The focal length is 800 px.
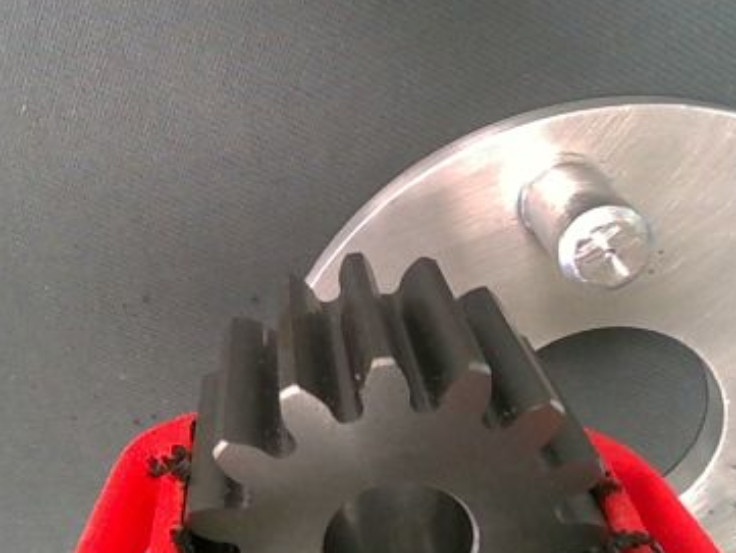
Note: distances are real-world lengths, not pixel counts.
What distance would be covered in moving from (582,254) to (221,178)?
2.58 inches

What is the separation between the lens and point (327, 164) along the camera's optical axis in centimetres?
14.8

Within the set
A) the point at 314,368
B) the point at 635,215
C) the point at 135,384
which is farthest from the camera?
the point at 135,384

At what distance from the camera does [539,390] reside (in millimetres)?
75

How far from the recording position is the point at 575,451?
3.01 inches

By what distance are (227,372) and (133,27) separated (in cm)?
8.1

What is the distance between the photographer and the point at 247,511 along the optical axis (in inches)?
2.94

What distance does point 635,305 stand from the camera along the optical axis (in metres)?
0.157

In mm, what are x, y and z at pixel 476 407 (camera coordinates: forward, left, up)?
(72, -9, -12)

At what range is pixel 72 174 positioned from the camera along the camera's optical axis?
0.474 feet

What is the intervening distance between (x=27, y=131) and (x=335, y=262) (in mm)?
62

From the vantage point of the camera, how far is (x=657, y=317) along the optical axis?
0.521 feet

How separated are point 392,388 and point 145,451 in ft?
0.092

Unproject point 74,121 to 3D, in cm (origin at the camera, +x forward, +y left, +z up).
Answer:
(14.1, 5.4, 2.8)

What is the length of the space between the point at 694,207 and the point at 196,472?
0.110 metres

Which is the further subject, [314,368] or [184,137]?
[184,137]

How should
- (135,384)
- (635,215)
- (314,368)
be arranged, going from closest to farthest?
(314,368) < (635,215) < (135,384)

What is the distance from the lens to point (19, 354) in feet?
0.521

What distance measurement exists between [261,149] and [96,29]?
0.117ft

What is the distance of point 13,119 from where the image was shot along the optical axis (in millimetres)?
140

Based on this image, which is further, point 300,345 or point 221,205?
point 221,205

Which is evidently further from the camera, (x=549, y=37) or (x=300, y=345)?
(x=549, y=37)

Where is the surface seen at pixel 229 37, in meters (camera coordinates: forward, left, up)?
(0.137, 0.024, 0.042)
